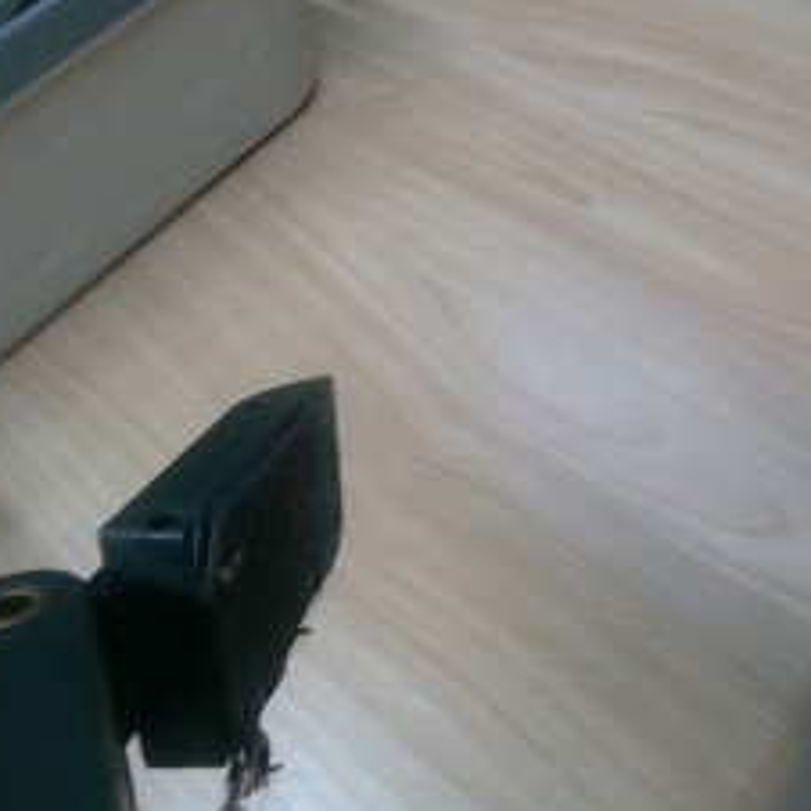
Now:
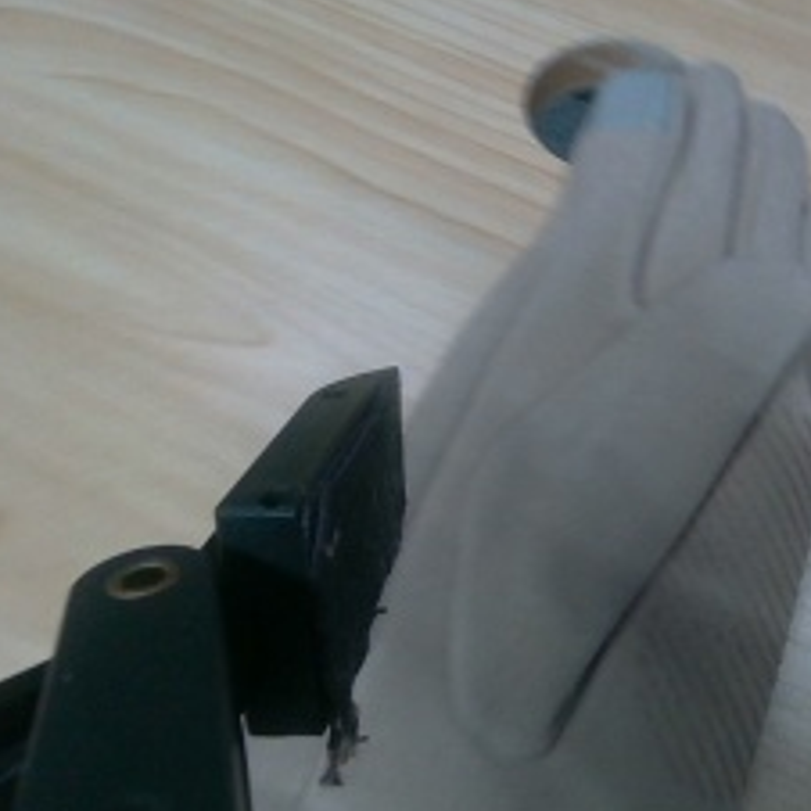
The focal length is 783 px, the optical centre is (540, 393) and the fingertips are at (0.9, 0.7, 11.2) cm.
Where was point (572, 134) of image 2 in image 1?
out of view
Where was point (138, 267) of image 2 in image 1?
[737, 262]
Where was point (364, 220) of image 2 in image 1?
out of view
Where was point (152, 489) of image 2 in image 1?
[771, 427]
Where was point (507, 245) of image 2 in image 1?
out of view
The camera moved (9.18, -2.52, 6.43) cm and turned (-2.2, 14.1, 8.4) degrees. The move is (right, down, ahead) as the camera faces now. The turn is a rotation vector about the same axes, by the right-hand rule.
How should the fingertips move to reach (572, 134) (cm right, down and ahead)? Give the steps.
Match in image 1: out of view, so can't triangulate
Depth by eye: about 20.7 cm
Right of the camera = (x - centre x) * depth / focal length = (572 - 540) * 20.7 / 783 = 0.8 cm
Down from the camera = (y - centre y) * depth / focal length = (134 - 393) * 20.7 / 783 = -6.8 cm
From the fingertips = (right, down, depth) - fingertips = (0.8, -6.8, 20.7) - (0.9, 0.7, 11.2) = (-0.1, -7.5, 9.5) cm
Between the fingers? no
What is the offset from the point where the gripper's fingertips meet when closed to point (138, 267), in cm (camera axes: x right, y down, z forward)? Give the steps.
Match in image 1: (737, 262)
Lens distortion: small
Corrected for the turn = (737, 262) rotated by (2.2, -14.1, -8.4) degrees = (519, 222)
Disparity in x = 519 - 138 = 381 px
Pixels from centre = 519 - 540 = -21 px
Depth = (focal length * move right - pixels from centre * move ahead) / disparity = (783 * 9.18 - (-21) * 6.43) / 381 = (7187.94 - (-135.03)) / 381 = 7322.97 / 381 = 19.2 cm
Right of the camera = (x - centre x) * depth / focal length = (138 - 540) * 19.2 / 783 = -9.9 cm
Down from the camera = (y - centre y) * depth / focal length = (267 - 393) * 19.2 / 783 = -3.1 cm
From the fingertips = (right, down, depth) - fingertips = (-9.9, -3.1, 19.2) - (0.9, 0.7, 11.2) = (-10.8, -3.8, 8.0) cm
Between the fingers? no
